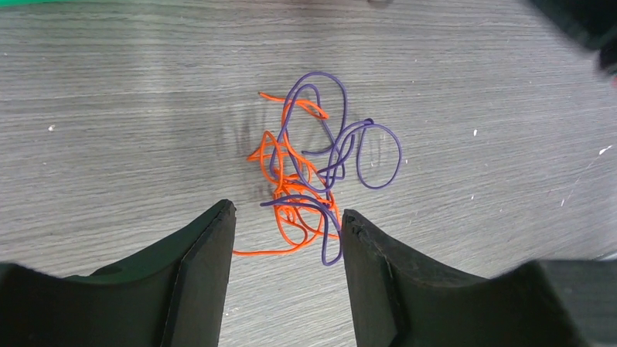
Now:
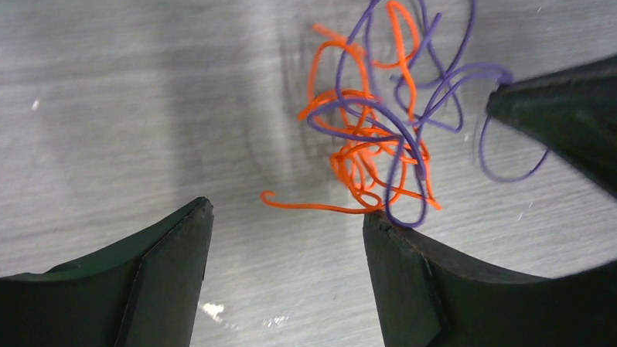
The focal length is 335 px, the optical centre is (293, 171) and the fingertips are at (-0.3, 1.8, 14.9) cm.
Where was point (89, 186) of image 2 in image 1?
[86, 196]
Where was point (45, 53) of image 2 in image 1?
[64, 90]
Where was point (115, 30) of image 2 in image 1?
[123, 76]
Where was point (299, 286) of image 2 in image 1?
[252, 279]
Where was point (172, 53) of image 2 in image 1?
[165, 96]
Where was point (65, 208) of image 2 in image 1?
[62, 214]
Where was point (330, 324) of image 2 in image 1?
[275, 312]
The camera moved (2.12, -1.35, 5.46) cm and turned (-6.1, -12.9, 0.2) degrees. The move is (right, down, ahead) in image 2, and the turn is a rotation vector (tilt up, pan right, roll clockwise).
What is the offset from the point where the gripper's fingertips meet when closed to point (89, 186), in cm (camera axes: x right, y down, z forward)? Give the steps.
Match in image 1: (86, 196)
Lens distortion: small
Without the rotation = (86, 196) rotated by (6.1, 12.9, -0.2) degrees = (179, 160)
Parallax in x = 179 - 89 = 90 px
Pixels from centre = 179 - 293 = -114 px
Depth = (focal length * move right - pixels from centre * move ahead) / parallax = (335 * 2.12 - (-114) * 5.46) / 90 = (710.2 - (-622.44)) / 90 = 1332.64 / 90 = 14.8 cm
Right of the camera = (x - centre x) * depth / focal length = (89 - 293) * 14.8 / 335 = -9.0 cm
Down from the camera = (y - centre y) * depth / focal length = (186 - 171) * 14.8 / 335 = 0.7 cm
From the fingertips = (right, down, depth) - fingertips = (-9.0, 0.7, 14.8) - (-0.3, 1.8, 14.9) = (-8.7, -1.1, -0.1) cm
Would the fingertips close on that exact spot? no
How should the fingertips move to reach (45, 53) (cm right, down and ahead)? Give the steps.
Match in image 1: (64, 90)
Lens distortion: small
Without the rotation = (64, 90) rotated by (6.1, 12.9, -0.2) degrees = (156, 63)
Parallax in x = 156 - 45 = 111 px
Pixels from centre = 156 - 293 = -137 px
Depth = (focal length * move right - pixels from centre * move ahead) / parallax = (335 * 2.12 - (-137) * 5.46) / 111 = (710.2 - (-748.02)) / 111 = 1458.22 / 111 = 13.1 cm
Right of the camera = (x - centre x) * depth / focal length = (45 - 293) * 13.1 / 335 = -9.7 cm
Down from the camera = (y - centre y) * depth / focal length = (53 - 171) * 13.1 / 335 = -4.6 cm
From the fingertips = (right, down, depth) - fingertips = (-9.7, -4.6, 13.1) - (-0.3, 1.8, 14.9) = (-9.4, -6.4, -1.8) cm
Would the fingertips close on that exact spot? no
